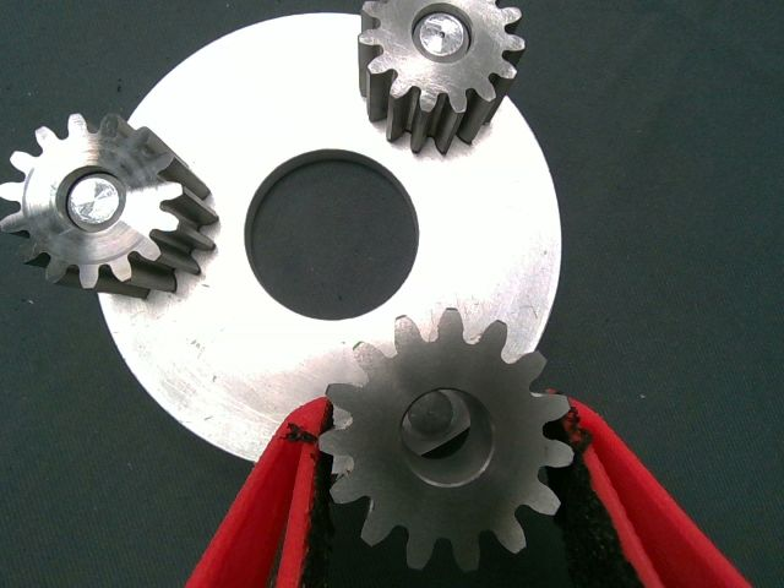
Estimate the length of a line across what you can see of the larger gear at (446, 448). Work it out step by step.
Physical size ≈ 3.6 cm
Edge pixels: (436, 339), (458, 564)
Size in the image = sqrt((458 - 436)^2 + (564 - 339)^2) = 226 px
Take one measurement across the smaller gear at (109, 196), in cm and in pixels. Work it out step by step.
Physical size ≈ 4.2 cm
Edge pixels: (96, 289), (121, 119)
Size in the image = sqrt((121 - 96)^2 + (289 - 119)^2) = 172 px
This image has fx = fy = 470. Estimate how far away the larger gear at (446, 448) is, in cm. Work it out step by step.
Depth = focal length * physical size / size in the image = 470 * 3.6 / 226 = 7.5 cm
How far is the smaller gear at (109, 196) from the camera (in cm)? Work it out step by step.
Depth = focal length * physical size / size in the image = 470 * 4.2 / 172 = 11.5 cm
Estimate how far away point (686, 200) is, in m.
0.157
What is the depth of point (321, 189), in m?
0.148
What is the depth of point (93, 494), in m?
0.136
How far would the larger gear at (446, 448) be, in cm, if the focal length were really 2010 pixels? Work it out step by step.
Depth = focal length * physical size / size in the image = 2010 * 3.6 / 226 = 32.0 cm
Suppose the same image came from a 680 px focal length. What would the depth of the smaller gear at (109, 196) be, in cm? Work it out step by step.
Depth = focal length * physical size / size in the image = 680 * 4.2 / 172 = 16.6 cm
